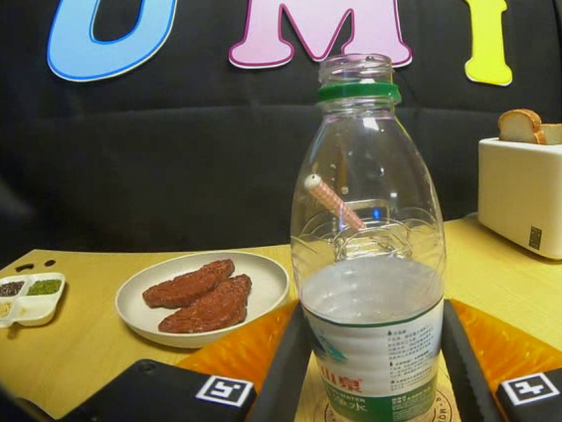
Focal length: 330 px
- the plate at pixel x=202, y=297 or the bottle at pixel x=370, y=269 farther away: plate
- 3D distance between the bottle at pixel x=370, y=269 and the plate at pixel x=202, y=297 (cm): 26.2
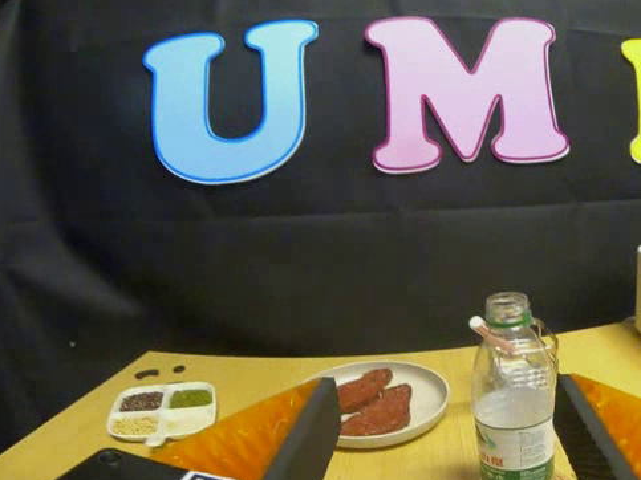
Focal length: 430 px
- the small divided tray at pixel x=162, y=410 or the spot at x=398, y=275 farther away: spot at x=398, y=275
- 3D distance between the plate at pixel x=429, y=394 and the small divided tray at pixel x=162, y=410 (cm): 32.4
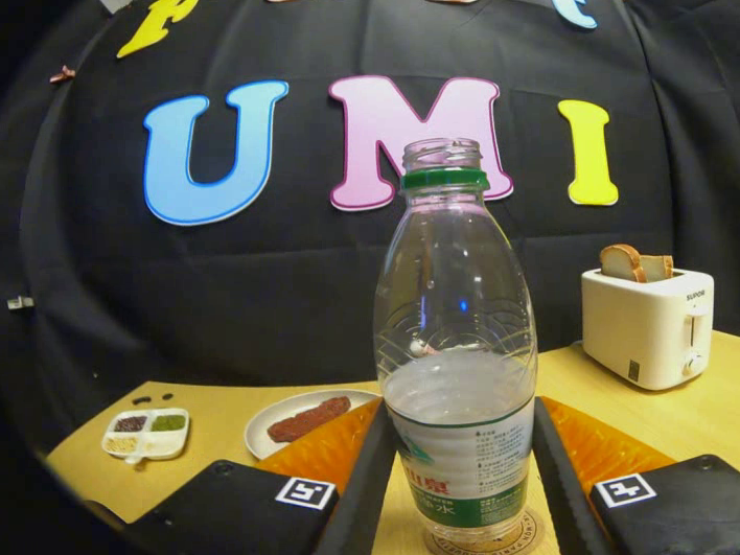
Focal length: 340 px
- the white toaster at pixel x=648, y=327 or the spot at x=341, y=387 farther away: spot at x=341, y=387
- 3D distance between the white plate at pixel x=262, y=433 and the white toaster at pixel x=648, y=327 (cm): 48.1
